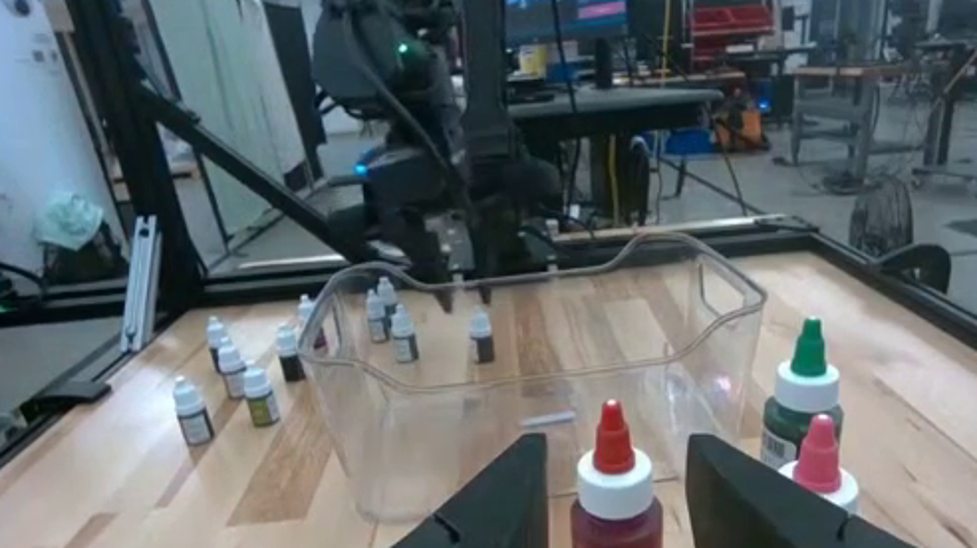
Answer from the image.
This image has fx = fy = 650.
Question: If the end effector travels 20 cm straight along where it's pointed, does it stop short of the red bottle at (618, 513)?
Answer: Nope.

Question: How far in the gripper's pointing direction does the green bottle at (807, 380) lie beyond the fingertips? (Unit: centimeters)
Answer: Approx. 16.7 cm.

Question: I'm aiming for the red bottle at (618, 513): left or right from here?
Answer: Right.

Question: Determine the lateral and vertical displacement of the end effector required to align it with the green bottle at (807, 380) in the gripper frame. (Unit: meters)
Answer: Right: 0.101 m, down: 0.059 m.

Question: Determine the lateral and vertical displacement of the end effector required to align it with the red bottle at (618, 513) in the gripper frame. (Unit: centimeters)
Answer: Right: 1.1 cm, down: 7.7 cm.

